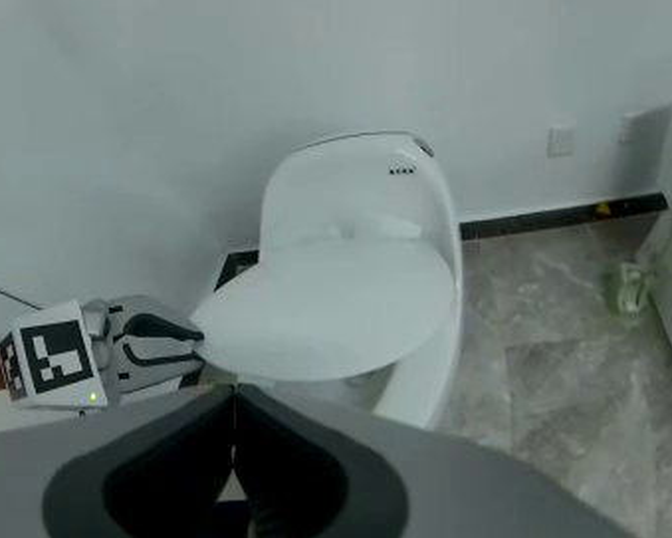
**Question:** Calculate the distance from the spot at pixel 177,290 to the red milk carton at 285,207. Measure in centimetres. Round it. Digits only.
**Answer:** no red milk carton in this image

